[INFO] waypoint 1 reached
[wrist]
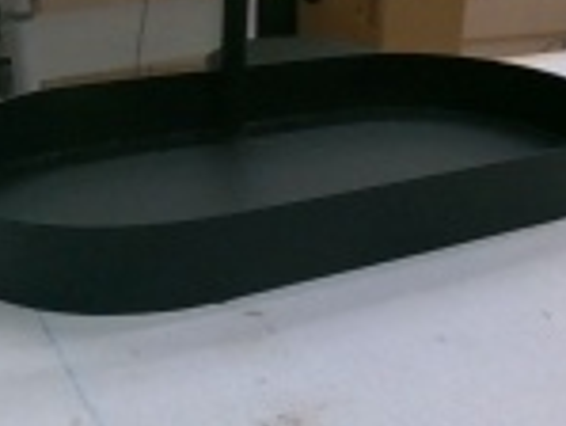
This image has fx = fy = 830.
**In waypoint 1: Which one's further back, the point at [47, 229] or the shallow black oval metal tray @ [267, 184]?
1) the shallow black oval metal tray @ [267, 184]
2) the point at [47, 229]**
1

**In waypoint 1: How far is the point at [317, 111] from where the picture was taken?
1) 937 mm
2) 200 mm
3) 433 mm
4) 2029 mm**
3

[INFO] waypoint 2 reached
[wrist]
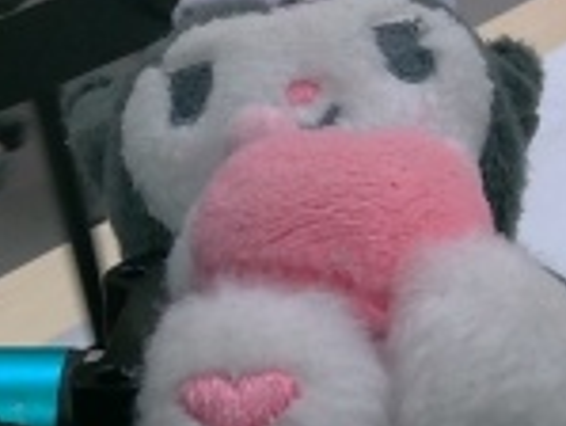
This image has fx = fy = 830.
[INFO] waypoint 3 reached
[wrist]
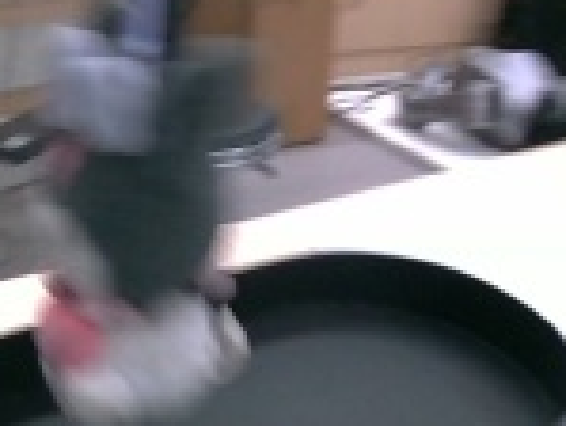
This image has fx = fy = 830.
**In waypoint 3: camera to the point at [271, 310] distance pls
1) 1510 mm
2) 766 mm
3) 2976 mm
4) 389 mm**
4

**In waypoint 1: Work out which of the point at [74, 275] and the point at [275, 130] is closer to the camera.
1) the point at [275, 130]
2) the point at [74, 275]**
2

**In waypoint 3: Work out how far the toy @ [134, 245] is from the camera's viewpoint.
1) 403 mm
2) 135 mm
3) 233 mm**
3

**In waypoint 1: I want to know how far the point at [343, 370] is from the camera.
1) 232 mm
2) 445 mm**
1

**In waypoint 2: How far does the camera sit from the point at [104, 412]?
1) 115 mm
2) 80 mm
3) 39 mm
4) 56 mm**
2

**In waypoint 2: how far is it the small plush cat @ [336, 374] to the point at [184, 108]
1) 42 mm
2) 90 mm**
1

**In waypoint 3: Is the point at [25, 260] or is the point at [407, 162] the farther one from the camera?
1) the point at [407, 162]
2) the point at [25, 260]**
1

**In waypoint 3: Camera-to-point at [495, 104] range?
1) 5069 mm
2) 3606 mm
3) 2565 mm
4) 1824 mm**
3

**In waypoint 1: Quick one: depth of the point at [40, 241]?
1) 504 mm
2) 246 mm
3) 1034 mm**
2

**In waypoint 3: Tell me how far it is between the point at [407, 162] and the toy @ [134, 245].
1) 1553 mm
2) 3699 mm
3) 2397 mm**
3

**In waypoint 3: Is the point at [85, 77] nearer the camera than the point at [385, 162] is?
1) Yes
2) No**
1

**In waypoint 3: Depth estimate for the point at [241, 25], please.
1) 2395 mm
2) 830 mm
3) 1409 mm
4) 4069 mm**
1

